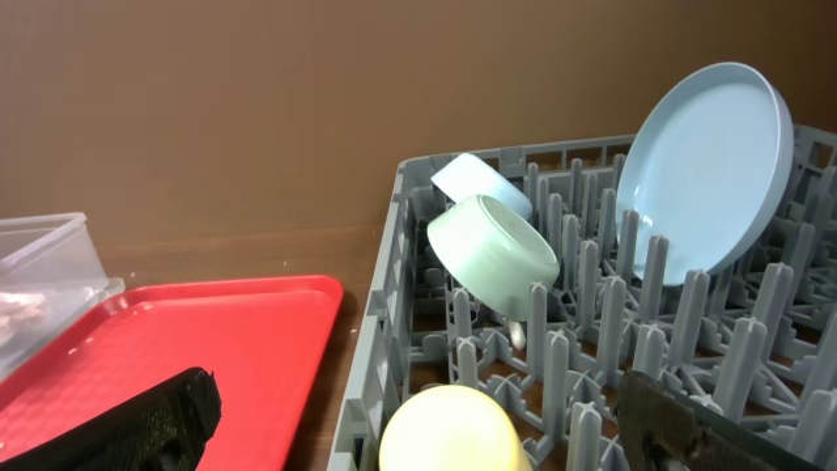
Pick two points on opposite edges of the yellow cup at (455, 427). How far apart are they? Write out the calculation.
Physical span ≈ 5.4 cm
Edge pixels: (387, 427), (513, 427)
Apparent span = 513 − 387 = 126 px
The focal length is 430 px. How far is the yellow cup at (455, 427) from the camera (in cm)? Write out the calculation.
Depth = focal length × physical span ÷ apparent span = 430 × 5.4 ÷ 126 = 18.4 cm
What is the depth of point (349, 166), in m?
0.598
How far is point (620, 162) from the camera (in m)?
0.501
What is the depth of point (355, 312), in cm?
44.3
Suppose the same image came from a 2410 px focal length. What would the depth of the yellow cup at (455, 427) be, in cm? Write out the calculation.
Depth = focal length × physical span ÷ apparent span = 2410 × 5.4 ÷ 126 = 103.3 cm
